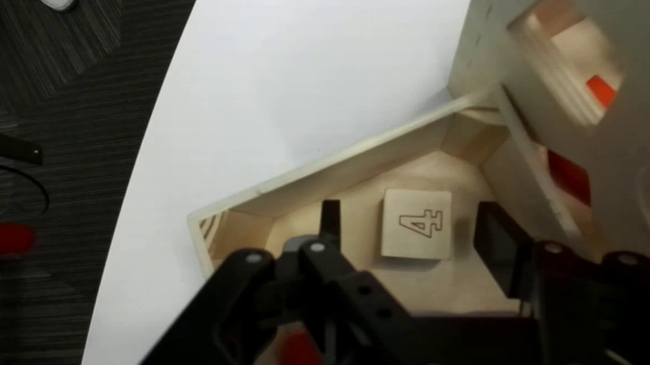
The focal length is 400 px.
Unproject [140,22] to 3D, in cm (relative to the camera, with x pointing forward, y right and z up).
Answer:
(115.3, -52.6, 45.7)

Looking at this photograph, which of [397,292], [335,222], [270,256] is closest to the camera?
[270,256]

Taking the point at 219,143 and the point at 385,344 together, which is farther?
the point at 219,143

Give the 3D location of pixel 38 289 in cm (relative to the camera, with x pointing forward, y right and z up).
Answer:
(107.4, -74.9, -28.1)

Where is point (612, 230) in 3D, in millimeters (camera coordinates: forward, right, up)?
(132, 95, -16)

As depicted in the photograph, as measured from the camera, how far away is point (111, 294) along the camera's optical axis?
0.231 meters

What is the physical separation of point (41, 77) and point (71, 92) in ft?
0.368

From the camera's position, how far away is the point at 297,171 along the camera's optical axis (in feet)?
0.537

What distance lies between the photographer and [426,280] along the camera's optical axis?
0.662 ft

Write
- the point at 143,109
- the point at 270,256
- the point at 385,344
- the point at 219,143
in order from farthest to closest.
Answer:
the point at 143,109
the point at 219,143
the point at 270,256
the point at 385,344

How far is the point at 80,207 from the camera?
1.087 m

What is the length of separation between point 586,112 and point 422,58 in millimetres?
127

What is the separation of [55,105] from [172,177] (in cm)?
115.4

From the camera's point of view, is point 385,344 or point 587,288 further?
point 587,288

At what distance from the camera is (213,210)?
164 mm

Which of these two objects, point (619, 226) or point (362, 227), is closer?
point (619, 226)

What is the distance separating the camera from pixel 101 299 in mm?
231

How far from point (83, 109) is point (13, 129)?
224mm

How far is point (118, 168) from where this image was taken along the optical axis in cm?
108.6

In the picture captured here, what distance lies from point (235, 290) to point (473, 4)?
12.6cm

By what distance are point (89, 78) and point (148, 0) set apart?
279mm

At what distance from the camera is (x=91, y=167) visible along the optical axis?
1.100 metres

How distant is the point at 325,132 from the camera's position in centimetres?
23.0
